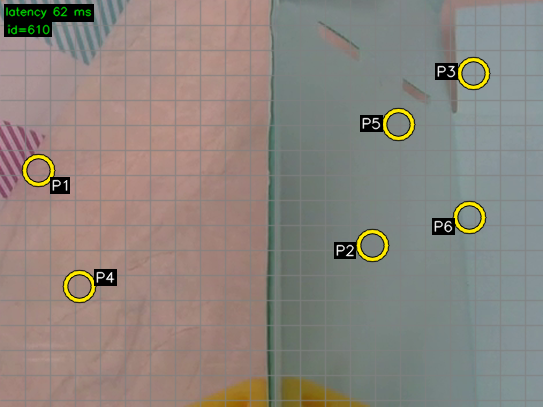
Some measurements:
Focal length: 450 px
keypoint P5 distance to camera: 0.17 meters
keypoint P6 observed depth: 0.18 meters
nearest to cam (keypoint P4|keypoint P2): keypoint P2
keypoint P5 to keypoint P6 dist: 0.05 meters
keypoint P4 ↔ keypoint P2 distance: 0.28 meters
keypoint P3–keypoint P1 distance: 0.40 meters
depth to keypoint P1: 0.44 meters
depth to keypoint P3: 0.19 meters
